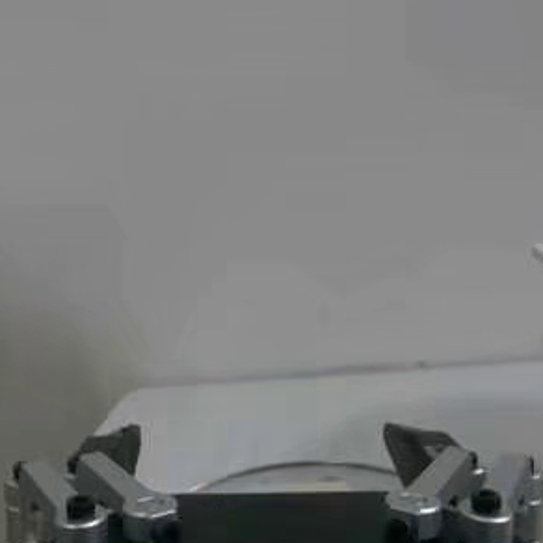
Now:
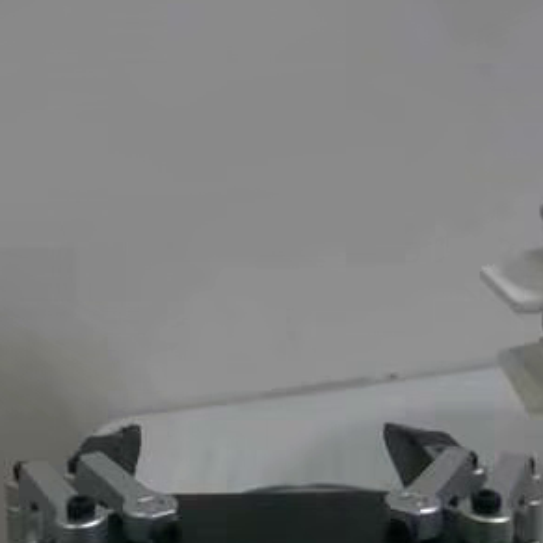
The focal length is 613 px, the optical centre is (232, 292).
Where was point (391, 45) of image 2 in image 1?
[446, 21]
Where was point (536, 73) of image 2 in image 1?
out of view
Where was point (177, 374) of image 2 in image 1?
[204, 346]
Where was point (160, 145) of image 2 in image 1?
[202, 113]
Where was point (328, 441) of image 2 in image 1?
[354, 421]
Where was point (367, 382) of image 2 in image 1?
[396, 366]
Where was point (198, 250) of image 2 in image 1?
[233, 221]
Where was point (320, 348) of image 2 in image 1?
[351, 329]
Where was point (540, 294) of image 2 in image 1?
out of view
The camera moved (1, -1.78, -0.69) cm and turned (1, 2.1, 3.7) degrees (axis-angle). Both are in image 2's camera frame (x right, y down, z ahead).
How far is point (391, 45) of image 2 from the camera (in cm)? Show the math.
Same point in image 1: (446, 21)
Lens distortion: small
With the camera's turn undone = (446, 21) rotated by (-1, -2.1, -3.7) degrees = (402, 24)
Disparity in y = 24 - 45 = -21 px
Pixels from centre = 24 - 292 = -268 px
Depth = (focal length × move down - pixels from centre × move ahead) / disparity = (613 × (-1.78) - (-268) × (-0.69)) / (-21) = (-1091.14 - 184.92) / (-21) = -1276.06 / (-21) = 60.8 cm
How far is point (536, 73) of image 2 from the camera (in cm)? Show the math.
Same point in image 1: out of view, so can't triangulate
Estimated depth ≈ 60.9 cm
